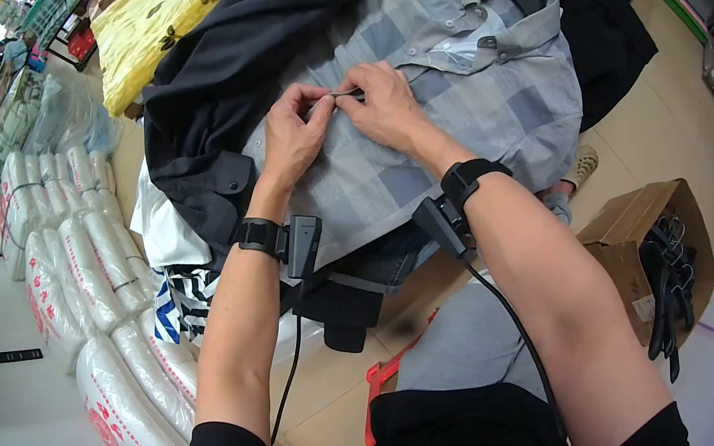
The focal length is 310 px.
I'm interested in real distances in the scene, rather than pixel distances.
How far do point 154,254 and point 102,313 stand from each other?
78.9 cm

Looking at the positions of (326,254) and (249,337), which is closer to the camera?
(249,337)

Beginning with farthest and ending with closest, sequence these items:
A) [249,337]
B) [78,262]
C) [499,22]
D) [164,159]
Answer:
1. [78,262]
2. [164,159]
3. [499,22]
4. [249,337]

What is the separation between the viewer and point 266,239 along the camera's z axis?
1.027 ft

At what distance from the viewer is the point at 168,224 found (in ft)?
1.374

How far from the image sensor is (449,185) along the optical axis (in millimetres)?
271

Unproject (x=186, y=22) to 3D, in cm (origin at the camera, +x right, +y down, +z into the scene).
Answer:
(-32.7, -40.0, 43.3)

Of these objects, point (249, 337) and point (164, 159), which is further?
point (164, 159)

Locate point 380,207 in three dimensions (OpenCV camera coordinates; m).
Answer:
(0.031, -0.020, 0.397)

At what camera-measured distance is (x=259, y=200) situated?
0.326 meters

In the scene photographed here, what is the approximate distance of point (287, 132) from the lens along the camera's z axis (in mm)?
342

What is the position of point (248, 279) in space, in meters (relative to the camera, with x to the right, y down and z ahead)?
(-0.110, 0.057, 0.293)

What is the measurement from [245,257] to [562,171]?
0.413 metres

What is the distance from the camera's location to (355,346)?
1.832 feet

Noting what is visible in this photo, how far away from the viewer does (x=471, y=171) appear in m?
0.254

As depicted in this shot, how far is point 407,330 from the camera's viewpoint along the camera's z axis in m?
1.032

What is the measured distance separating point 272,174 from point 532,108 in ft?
1.104

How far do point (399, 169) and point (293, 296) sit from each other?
0.952 feet

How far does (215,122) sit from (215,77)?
0.077 m

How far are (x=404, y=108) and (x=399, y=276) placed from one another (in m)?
0.282

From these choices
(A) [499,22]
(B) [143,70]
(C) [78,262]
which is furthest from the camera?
(C) [78,262]

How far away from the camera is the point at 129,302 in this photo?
0.953m
